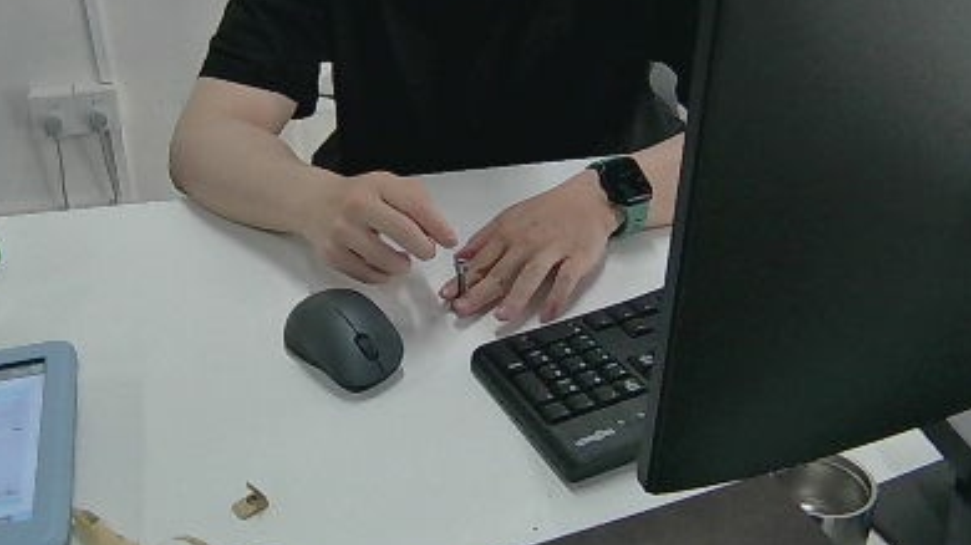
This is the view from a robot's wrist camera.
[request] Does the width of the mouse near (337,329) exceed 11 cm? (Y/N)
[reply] N
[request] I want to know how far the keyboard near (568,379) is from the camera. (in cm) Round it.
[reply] About 78 cm.
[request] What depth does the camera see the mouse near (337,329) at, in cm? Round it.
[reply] Somewhere near 82 cm.
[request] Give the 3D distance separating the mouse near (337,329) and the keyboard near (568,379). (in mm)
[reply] Estimated: 167 mm.
